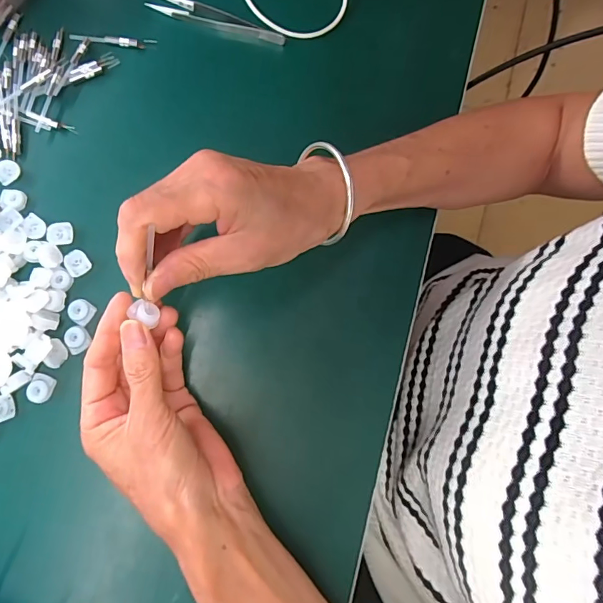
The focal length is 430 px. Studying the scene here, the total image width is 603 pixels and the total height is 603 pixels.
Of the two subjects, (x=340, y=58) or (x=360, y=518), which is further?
(x=340, y=58)

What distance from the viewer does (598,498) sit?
0.230 meters

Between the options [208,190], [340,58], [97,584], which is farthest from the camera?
[340,58]

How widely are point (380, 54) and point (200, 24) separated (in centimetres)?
16.0

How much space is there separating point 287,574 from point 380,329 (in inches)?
6.50

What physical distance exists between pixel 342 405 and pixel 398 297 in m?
0.089

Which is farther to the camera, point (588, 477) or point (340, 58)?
point (340, 58)

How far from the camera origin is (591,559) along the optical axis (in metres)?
0.227

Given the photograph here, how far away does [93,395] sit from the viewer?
9.58 inches

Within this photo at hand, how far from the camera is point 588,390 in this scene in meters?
0.248

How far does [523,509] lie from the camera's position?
25.3cm

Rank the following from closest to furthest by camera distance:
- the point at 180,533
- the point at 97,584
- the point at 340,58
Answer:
the point at 180,533 → the point at 97,584 → the point at 340,58

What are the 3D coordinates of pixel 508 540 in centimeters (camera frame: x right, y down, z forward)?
(9.6, 11.2, 25.6)

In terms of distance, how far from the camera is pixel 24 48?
0.300 m

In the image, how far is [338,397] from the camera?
13.25 inches

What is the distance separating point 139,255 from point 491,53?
1586mm

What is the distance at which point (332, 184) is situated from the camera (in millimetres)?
245

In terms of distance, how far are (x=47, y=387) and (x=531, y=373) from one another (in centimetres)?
29.7

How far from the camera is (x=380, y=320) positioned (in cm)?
34.5

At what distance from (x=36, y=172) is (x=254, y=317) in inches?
8.23

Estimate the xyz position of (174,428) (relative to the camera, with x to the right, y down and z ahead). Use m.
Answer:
(-0.069, 0.066, 0.234)

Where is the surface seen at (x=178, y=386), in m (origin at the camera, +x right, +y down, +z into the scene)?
(-0.081, 0.053, 0.279)

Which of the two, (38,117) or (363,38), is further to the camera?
(363,38)
